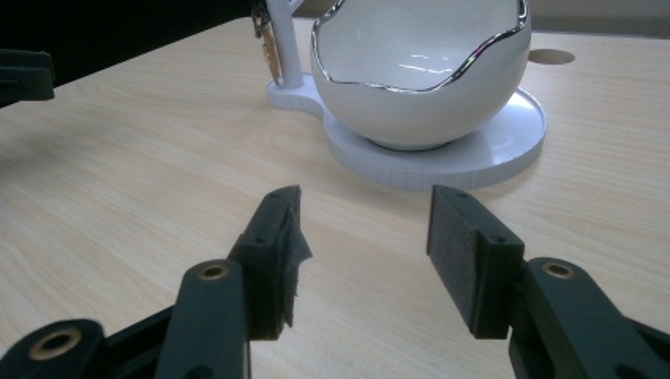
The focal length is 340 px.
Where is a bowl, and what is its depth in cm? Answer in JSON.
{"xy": [419, 60], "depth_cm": 26.3}
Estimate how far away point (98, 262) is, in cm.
20.5
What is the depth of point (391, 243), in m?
0.193
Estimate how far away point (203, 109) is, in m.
0.357
